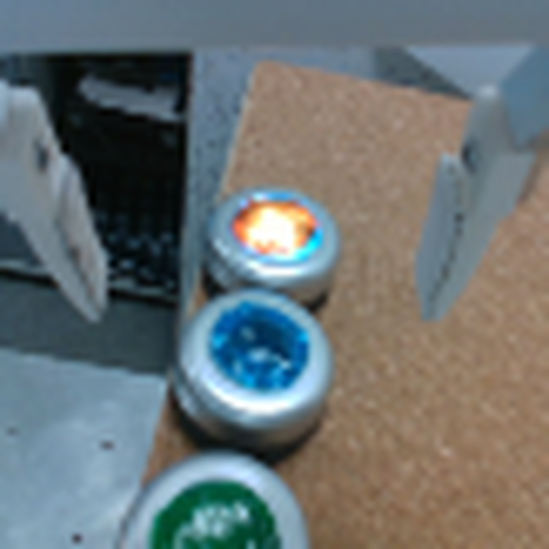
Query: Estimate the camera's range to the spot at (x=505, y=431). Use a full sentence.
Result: By my estimate, the spot at (x=505, y=431) is 33.2 cm from the camera.
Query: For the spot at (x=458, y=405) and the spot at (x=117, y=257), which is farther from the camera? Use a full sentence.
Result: Between the spot at (x=458, y=405) and the spot at (x=117, y=257), the one lying at greater depth is the spot at (x=117, y=257).
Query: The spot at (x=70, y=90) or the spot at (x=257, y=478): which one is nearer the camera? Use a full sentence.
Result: Of the spot at (x=70, y=90) and the spot at (x=257, y=478), the camera is closer to the spot at (x=257, y=478).
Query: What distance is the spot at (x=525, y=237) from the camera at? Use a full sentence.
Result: Relative to the camera, the spot at (x=525, y=237) sits at a depth of 42.5 cm.
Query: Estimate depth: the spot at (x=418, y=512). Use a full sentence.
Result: The photo places the spot at (x=418, y=512) at a depth of 30.0 cm.
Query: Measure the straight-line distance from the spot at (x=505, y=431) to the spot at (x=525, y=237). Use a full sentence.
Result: distance from the spot at (x=505, y=431) to the spot at (x=525, y=237) is roughly 14.0 cm
